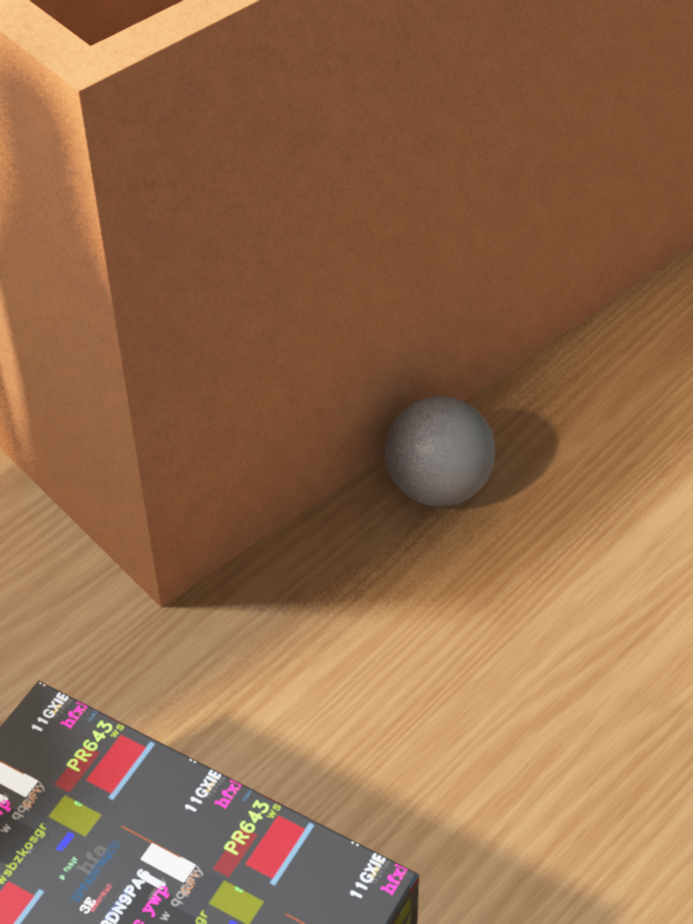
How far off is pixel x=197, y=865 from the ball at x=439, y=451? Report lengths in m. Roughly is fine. 0.19 metres
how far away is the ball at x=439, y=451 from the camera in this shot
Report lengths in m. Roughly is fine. 0.60 metres
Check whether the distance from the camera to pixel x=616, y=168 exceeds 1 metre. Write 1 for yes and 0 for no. 0
